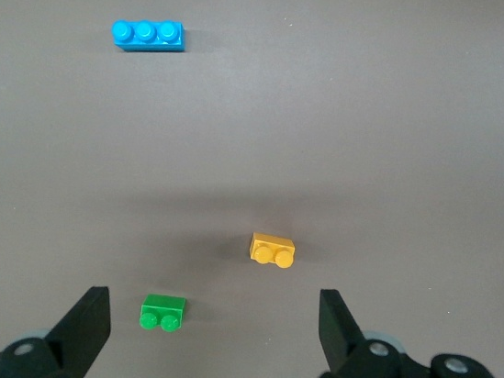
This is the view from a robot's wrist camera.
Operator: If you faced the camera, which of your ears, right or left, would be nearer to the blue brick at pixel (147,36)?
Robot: right
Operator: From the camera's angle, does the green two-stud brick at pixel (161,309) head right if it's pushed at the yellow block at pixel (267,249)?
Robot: yes
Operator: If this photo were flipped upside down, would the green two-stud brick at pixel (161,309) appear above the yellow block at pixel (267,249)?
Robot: yes
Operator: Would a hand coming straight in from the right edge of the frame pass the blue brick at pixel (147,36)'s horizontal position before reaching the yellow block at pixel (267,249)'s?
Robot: no
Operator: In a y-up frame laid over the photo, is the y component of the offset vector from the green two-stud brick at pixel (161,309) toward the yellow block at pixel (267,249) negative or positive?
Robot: positive
